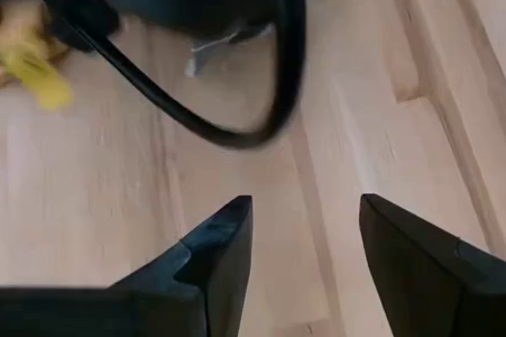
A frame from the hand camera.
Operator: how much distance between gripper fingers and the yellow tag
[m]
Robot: 0.289 m
